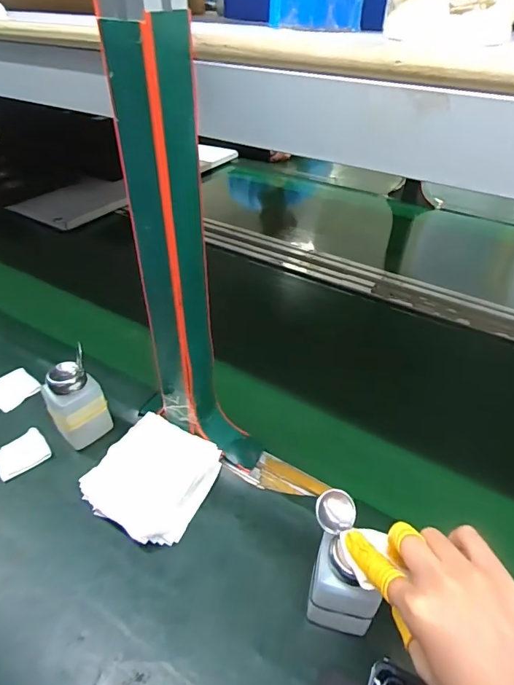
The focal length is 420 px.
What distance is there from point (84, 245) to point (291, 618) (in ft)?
2.977

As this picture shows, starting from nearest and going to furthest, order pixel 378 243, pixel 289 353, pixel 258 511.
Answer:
pixel 258 511
pixel 289 353
pixel 378 243

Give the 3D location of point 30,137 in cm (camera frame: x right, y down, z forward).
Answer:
(-69.4, -63.2, 128.2)

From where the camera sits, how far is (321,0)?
360mm

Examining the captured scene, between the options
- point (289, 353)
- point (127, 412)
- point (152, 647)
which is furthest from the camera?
point (289, 353)

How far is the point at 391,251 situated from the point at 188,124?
1.060 metres

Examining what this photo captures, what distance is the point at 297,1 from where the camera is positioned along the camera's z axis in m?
0.367

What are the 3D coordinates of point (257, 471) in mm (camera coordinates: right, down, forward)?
(0, 150, 500)

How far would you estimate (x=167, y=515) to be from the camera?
0.433 metres

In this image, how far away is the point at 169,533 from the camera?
43.1 centimetres

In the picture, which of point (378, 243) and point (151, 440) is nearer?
point (151, 440)

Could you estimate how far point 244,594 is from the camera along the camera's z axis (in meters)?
0.401

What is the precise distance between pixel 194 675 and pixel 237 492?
0.161 m

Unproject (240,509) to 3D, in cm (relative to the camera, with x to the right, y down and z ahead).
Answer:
(-1.7, 17.8, 46.0)

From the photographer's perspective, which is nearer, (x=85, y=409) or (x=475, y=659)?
(x=475, y=659)

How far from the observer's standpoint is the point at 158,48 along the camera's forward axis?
26.7cm

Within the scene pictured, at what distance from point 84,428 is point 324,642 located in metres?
0.337

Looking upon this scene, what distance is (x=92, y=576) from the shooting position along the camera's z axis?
0.410 metres

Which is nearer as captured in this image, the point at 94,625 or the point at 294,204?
the point at 94,625

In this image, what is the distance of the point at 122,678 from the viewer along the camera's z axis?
353mm

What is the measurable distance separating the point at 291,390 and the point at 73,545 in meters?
0.463

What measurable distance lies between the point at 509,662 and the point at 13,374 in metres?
0.584

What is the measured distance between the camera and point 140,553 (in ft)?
1.384
